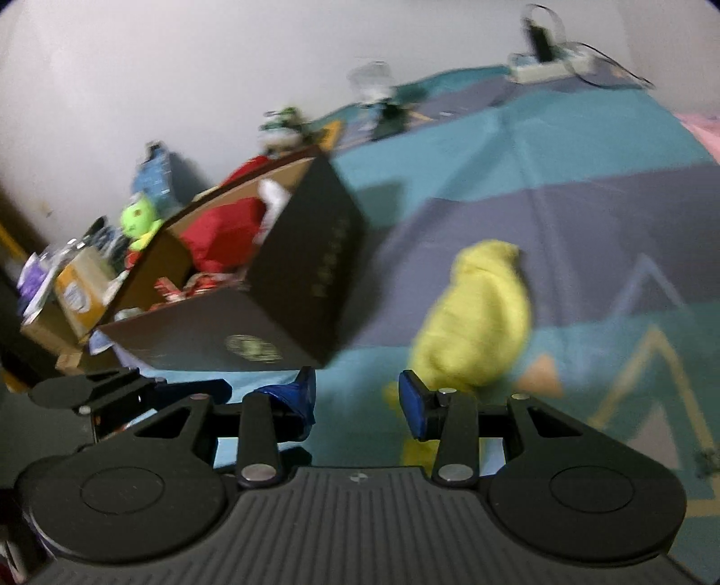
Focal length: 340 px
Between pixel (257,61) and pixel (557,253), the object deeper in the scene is pixel (257,61).
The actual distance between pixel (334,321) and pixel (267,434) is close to 0.208 metres.
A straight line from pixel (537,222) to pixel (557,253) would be 0.042 metres long.
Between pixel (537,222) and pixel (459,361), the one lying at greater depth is pixel (537,222).
